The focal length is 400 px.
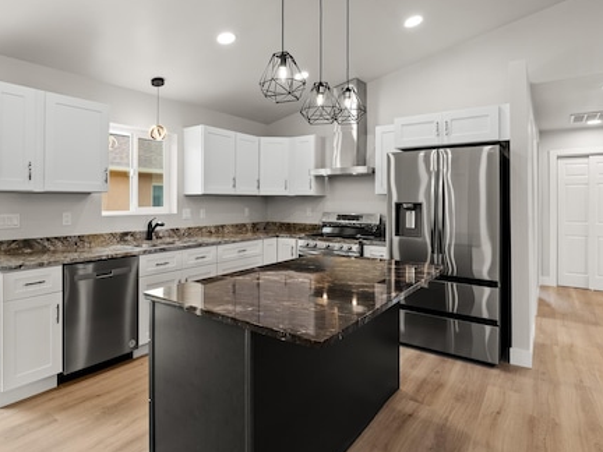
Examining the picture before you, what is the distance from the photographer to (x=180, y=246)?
3.65m

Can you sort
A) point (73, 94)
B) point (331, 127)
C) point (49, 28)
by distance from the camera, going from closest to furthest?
point (49, 28) → point (73, 94) → point (331, 127)

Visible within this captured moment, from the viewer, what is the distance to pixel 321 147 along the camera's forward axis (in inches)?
206

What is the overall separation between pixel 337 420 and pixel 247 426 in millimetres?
772

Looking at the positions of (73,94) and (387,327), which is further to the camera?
(73,94)

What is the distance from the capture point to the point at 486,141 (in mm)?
3509

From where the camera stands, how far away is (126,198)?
405cm

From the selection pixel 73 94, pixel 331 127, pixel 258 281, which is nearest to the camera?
pixel 258 281

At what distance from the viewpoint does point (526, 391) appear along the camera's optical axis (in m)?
3.12

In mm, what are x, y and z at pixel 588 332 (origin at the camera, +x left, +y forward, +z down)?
(-2856, 4436, 1053)

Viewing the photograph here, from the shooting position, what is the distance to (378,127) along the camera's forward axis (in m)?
4.63

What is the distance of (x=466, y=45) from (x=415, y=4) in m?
1.14

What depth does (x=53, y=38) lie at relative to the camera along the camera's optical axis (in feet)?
9.16

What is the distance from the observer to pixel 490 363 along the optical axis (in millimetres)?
3509

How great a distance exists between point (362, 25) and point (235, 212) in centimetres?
274

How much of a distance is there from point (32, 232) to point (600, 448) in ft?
13.3

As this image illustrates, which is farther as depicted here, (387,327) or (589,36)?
(589,36)

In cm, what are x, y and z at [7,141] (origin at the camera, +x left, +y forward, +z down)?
(211, 268, -61)

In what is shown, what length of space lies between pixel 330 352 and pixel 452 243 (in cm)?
186

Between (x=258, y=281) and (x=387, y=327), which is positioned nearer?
(x=258, y=281)

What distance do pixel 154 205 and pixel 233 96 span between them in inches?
61.5

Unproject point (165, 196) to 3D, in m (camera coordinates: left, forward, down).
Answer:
(1.56, 4.45, -0.35)

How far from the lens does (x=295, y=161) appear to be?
204 inches
